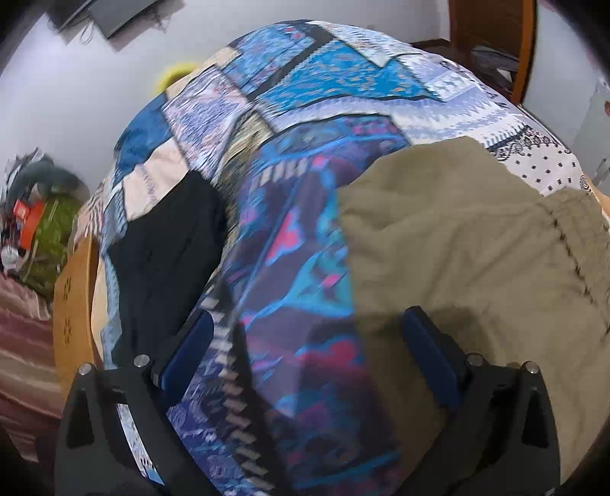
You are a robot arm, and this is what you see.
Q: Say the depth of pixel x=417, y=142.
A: ~201mm
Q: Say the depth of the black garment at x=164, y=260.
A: ~283mm
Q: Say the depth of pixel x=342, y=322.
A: ~116mm
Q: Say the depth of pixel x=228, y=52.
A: ~406mm
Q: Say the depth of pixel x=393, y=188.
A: ~144mm
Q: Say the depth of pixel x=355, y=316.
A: ~116mm
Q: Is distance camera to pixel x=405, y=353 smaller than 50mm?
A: no
